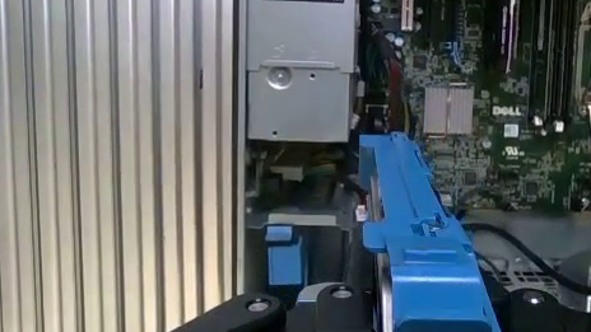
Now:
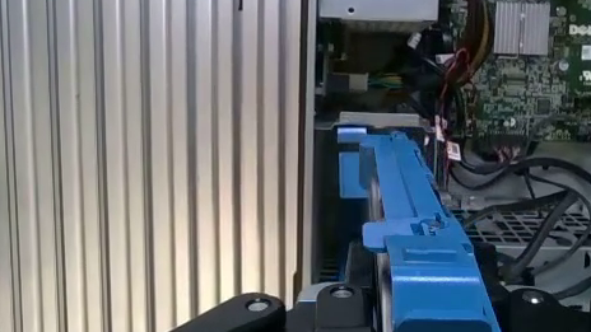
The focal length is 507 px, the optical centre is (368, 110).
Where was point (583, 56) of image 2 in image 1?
[506, 134]
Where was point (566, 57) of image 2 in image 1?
[489, 135]
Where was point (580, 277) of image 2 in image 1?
out of view
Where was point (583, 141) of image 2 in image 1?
[506, 210]
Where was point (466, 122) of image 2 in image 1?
hidden
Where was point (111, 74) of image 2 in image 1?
[84, 146]
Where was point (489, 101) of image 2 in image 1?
hidden
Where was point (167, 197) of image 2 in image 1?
[136, 256]
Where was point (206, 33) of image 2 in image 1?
[170, 110]
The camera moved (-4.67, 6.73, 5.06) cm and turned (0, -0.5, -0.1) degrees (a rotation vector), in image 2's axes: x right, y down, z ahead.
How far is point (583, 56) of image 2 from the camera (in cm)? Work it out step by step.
In image 1: (506, 134)
Lens distortion: small
With the camera's turn undone = (506, 134) rotated by (0, 0.5, 0.1) degrees = (511, 134)
Parallax in y = 134 − 56 = 78 px
Pixels from centre = 134 − 110 = 24 px
Depth = (focal length × move down − pixels from centre × move ahead) / parallax = (507 × 6.73 − 24 × 5.06) / 78 = (3412.11 − 121.44) / 78 = 3290.67 / 78 = 42.2 cm
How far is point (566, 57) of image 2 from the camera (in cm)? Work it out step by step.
In image 1: (489, 135)
Lens distortion: small
With the camera's turn undone = (489, 135) rotated by (0, 0.5, 0.1) degrees = (494, 135)
Parallax in y = 135 − 57 = 78 px
Pixels from centre = 135 − 110 = 25 px
Depth = (focal length × move down − pixels from centre × move ahead) / parallax = (507 × 6.73 − 25 × 5.06) / 78 = (3412.11 − 126.5) / 78 = 3285.61 / 78 = 42.1 cm
